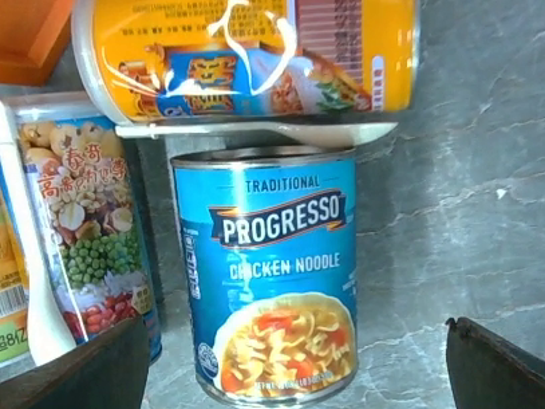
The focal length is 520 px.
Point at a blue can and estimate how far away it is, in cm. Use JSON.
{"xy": [265, 215], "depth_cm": 20.9}
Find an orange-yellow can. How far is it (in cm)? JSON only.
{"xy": [312, 35], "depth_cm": 20.5}
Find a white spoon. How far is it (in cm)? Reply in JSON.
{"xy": [51, 339], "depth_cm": 24.6}
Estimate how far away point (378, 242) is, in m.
0.29
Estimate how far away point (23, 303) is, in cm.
28.2
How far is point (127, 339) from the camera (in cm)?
13.2
